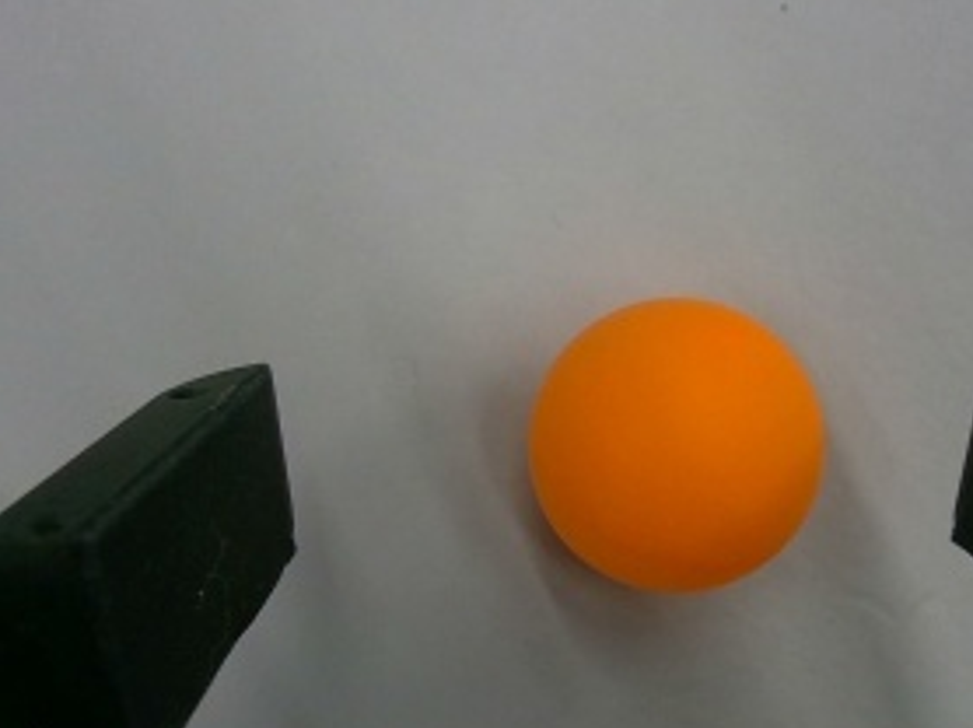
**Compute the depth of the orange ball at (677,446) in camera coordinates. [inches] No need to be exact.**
Somewhere near 4 in.

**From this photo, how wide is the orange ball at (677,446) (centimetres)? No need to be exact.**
Something like 4 cm.

